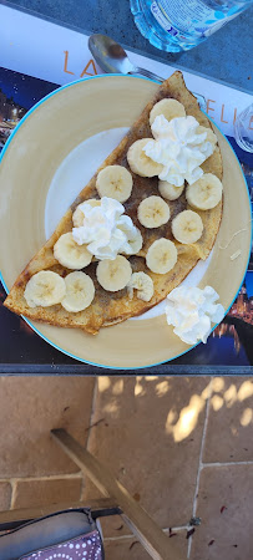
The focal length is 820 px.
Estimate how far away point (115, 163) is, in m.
0.80
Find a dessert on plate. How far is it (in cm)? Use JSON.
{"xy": [132, 223], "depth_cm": 79.5}
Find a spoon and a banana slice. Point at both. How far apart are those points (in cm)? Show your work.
Spoon: pixel (122, 61), depth ~ 79.9 cm
Banana slice: pixel (77, 291), depth ~ 77.8 cm
Gap across the image ~ 22.8 cm
Depth gap = 79.9 - 77.8 = 2.1 cm
Total distance = sqrt(gap across the image**2 + depth gap**2) = sqrt(22.8**2 + 2.1**2) = 22.9 cm
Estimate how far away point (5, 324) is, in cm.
80.3
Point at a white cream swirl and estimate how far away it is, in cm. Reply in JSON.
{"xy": [178, 148], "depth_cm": 79.0}
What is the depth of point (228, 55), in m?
0.87
